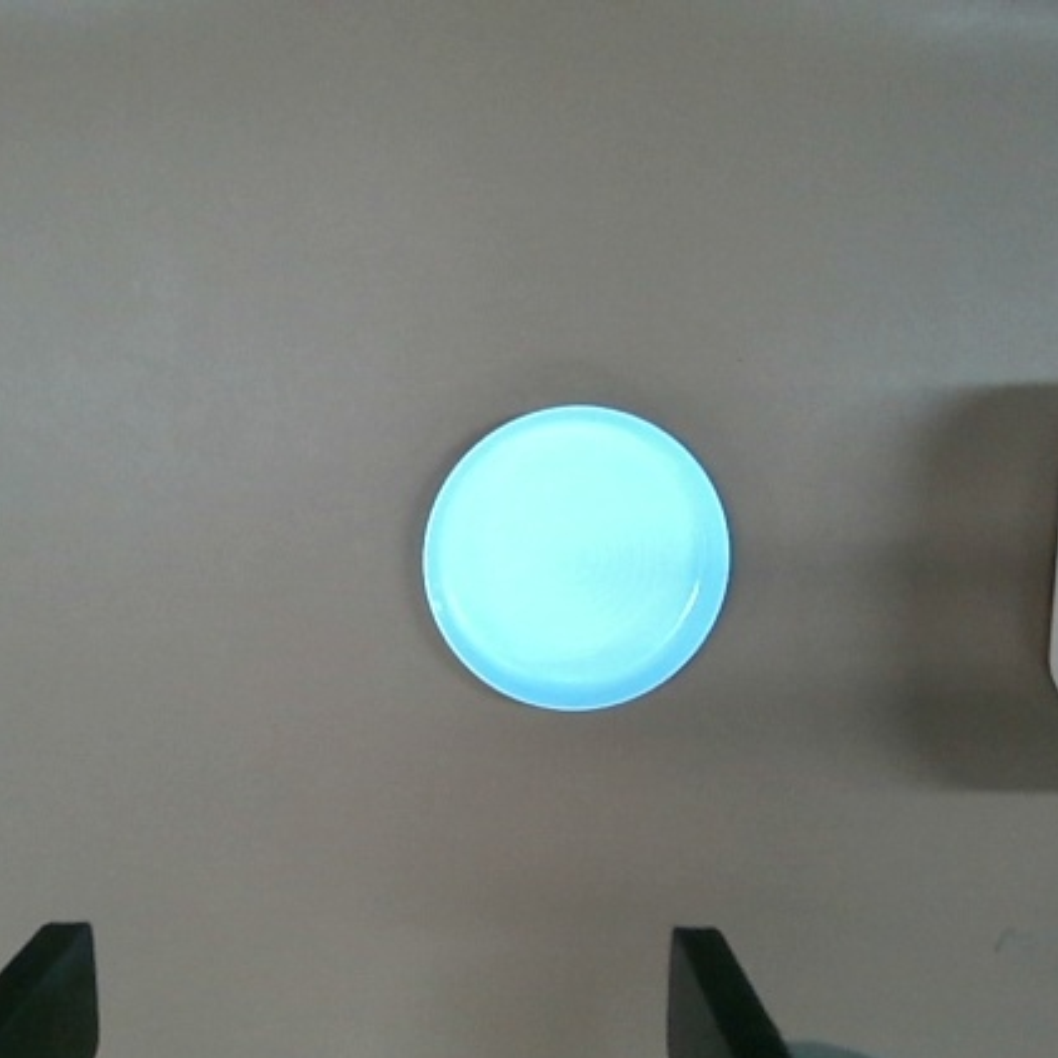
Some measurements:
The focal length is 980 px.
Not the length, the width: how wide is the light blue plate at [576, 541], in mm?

186 millimeters wide.

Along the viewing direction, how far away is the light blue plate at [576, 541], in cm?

Estimated at 60.4 centimeters.

